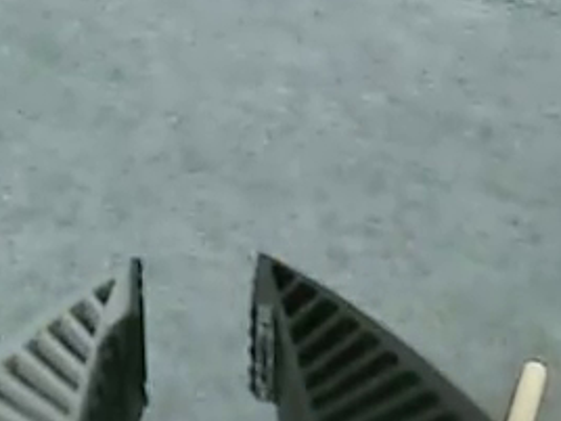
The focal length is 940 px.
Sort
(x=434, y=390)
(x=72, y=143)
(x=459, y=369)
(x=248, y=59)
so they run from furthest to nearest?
(x=248, y=59) → (x=72, y=143) → (x=459, y=369) → (x=434, y=390)

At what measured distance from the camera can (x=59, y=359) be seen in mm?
107

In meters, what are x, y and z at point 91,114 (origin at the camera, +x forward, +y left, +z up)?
(0.278, 0.057, 0.029)

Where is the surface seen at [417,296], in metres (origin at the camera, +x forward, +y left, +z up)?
(0.254, -0.036, -0.022)

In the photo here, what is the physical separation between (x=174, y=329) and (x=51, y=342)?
12.9 cm

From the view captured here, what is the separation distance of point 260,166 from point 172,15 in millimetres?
70

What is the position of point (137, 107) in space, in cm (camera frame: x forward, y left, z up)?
(28.2, 4.3, 3.1)

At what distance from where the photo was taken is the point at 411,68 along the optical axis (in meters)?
0.31

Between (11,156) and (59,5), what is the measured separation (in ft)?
0.22

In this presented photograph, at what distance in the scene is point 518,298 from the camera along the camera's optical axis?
0.844 ft

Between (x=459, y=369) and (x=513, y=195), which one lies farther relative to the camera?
(x=513, y=195)

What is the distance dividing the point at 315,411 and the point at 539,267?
175 millimetres

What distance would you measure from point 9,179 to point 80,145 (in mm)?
23

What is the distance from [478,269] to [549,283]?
0.062 ft

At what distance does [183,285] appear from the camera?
9.68 inches

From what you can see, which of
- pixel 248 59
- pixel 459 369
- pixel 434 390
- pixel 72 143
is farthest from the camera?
pixel 248 59

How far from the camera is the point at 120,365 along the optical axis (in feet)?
0.38

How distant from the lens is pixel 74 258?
247mm

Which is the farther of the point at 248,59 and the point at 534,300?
the point at 248,59

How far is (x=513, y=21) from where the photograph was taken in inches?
12.94

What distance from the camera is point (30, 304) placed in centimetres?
23.7

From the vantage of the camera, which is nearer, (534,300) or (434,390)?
(434,390)

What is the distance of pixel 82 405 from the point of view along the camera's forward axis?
0.10m
